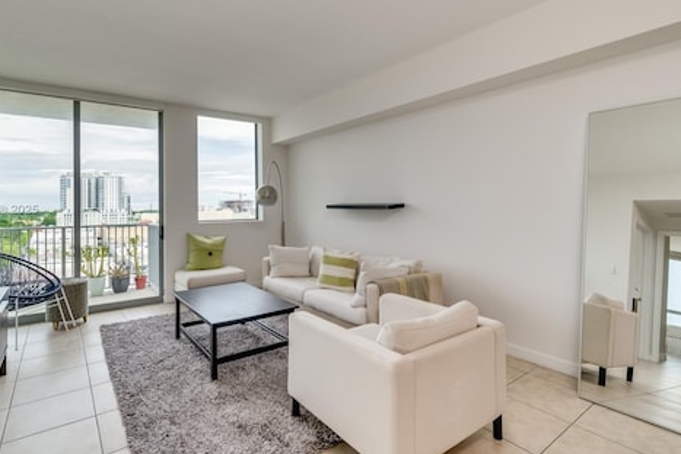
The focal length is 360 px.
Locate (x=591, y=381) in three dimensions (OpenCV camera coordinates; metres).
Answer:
(1.73, 1.06, 2.69)

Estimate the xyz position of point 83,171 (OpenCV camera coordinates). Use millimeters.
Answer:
(-3173, -690, 4241)

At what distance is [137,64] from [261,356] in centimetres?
301

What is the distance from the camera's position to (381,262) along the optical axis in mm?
3872

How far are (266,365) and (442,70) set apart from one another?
2.92 meters

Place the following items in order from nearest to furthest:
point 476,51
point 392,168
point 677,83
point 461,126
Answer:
point 677,83
point 476,51
point 461,126
point 392,168

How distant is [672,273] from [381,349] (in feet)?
6.85

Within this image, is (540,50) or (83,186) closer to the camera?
(540,50)

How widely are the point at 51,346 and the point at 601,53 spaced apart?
503 cm

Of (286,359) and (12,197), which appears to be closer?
(286,359)

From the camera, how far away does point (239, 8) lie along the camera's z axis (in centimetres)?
243

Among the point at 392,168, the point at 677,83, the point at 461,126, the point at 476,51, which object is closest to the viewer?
the point at 677,83

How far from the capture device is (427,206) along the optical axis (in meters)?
3.85

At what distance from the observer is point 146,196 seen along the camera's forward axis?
4728 mm

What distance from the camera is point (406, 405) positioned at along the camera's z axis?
157 cm

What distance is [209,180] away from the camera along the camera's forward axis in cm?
527

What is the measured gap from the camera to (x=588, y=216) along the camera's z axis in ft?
8.97

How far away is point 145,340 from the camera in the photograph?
3.36m

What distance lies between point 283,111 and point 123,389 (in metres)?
4.07

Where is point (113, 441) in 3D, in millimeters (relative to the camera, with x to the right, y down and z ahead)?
(-1268, 1184, 1991)

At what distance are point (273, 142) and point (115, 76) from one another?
2472mm

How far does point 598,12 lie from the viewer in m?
2.34
